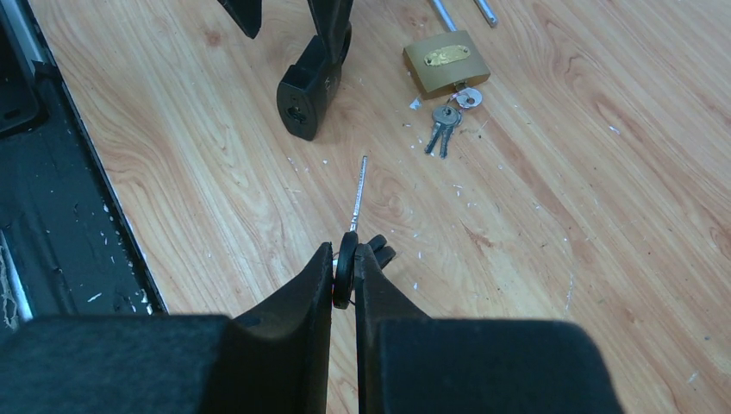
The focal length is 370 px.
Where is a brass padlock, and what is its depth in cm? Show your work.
Position in the image: (445, 62)
Endpoints: (411, 75), (478, 53)
Size in the image = √((478 - 411)² + (75 - 53)²) = 71 px
Actual size ≈ 5.7 cm
Depth = focal length · actual size / size in the image = 370 · 5.7 / 71 = 29.7 cm
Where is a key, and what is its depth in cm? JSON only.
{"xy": [447, 116], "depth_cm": 28.4}
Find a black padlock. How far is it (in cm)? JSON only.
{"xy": [310, 81], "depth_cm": 22.8}
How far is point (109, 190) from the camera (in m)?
0.26
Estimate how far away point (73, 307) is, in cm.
23.3
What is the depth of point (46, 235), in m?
0.25
